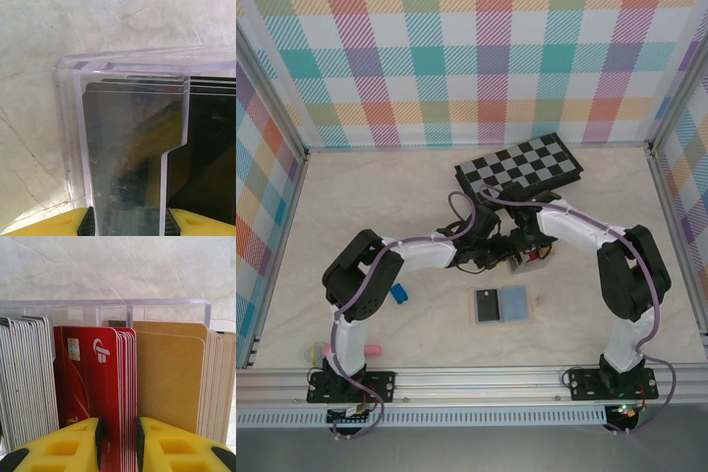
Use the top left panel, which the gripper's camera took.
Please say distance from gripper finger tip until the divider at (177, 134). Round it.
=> Roughly 4 cm
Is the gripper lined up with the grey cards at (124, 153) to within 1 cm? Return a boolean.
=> False
